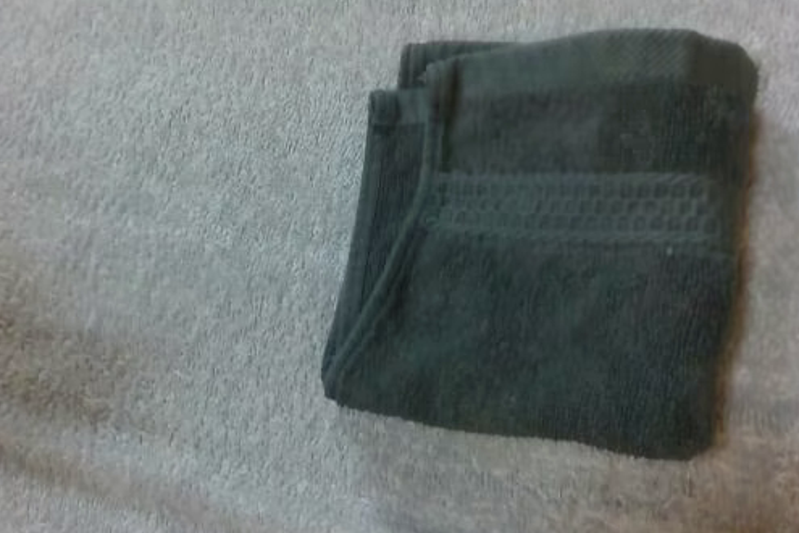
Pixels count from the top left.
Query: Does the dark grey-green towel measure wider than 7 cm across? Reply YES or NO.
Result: YES
